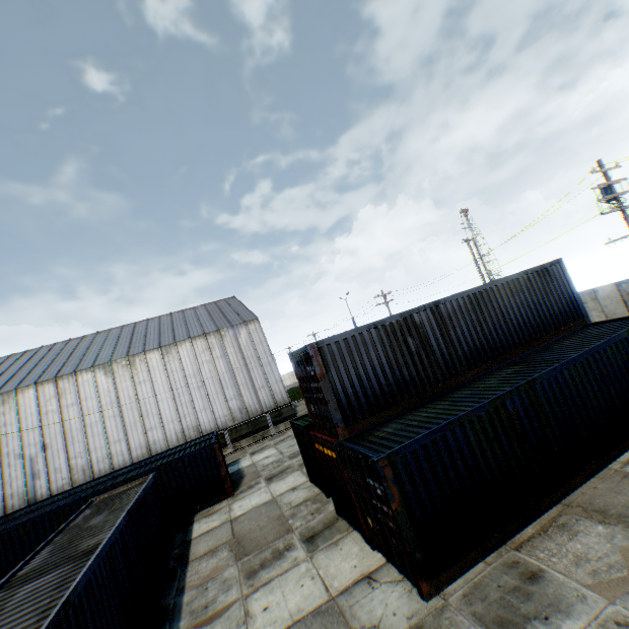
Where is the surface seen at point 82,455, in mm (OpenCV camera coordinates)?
(-19157, 11709, 26731)

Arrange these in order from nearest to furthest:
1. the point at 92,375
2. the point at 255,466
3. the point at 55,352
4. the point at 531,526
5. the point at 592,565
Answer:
1. the point at 592,565
2. the point at 531,526
3. the point at 255,466
4. the point at 92,375
5. the point at 55,352

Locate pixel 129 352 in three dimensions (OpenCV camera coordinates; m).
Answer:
(-18.08, 3.82, 31.72)

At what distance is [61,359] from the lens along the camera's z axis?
108 feet

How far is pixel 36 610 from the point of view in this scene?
606 centimetres

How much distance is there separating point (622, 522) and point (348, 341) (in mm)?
7458

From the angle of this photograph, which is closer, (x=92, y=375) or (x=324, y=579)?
(x=324, y=579)

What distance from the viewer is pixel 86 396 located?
28646mm

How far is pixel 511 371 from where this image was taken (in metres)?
10.8

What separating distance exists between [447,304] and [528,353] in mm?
3746

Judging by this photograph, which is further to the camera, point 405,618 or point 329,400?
point 329,400

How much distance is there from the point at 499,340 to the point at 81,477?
3171 centimetres

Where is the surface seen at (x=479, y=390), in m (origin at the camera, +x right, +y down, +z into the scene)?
(5.10, 2.37, 10.00)

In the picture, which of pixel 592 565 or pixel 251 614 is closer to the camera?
pixel 592 565

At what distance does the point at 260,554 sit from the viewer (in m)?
10.7

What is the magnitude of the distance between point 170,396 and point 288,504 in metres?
20.4

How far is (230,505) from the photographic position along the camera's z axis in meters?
16.0

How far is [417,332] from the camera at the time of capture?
36.7 feet

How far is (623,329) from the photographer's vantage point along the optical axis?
10.6m

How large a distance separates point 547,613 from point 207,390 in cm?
2921

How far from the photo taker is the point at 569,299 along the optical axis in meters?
13.8

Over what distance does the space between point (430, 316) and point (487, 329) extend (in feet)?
8.21

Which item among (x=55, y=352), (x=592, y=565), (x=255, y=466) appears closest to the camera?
(x=592, y=565)
